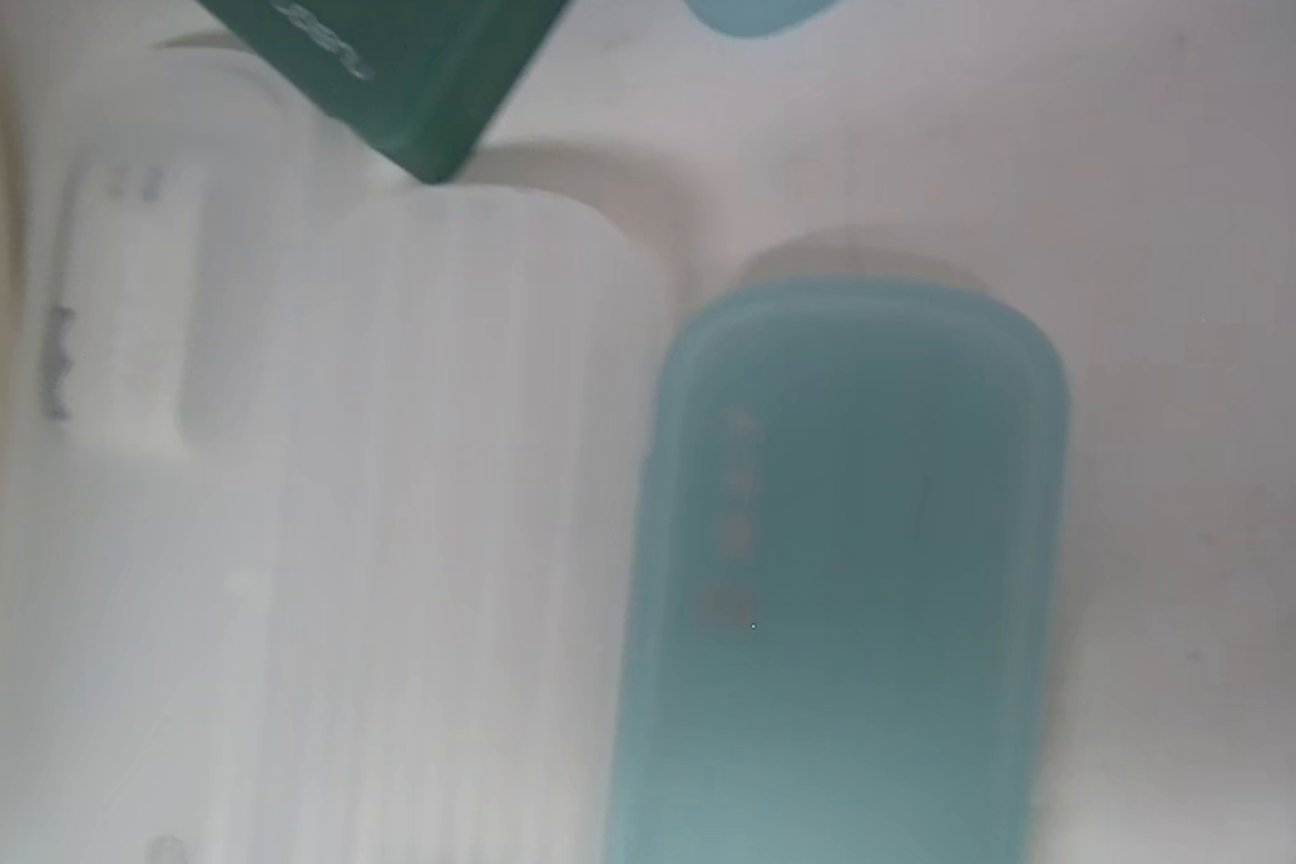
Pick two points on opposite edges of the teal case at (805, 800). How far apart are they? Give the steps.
True span: about 7.9 cm
Endpoints: (614, 781), (1026, 822)
Apparent span = sqrt((1026 - 614)^2 + (822 - 781)^2) = 414 px
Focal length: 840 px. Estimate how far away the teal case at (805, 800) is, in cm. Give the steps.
Distance from the camera = focal length * true span / apparent span = 840 * 7.9 / 414 = 16.0 cm
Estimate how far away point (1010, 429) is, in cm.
15.6
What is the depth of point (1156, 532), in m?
0.153
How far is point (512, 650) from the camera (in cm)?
17.7
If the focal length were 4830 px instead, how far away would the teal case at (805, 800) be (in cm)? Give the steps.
Distance from the camera = focal length * true span / apparent span = 4830 * 7.9 / 414 = 92.2 cm
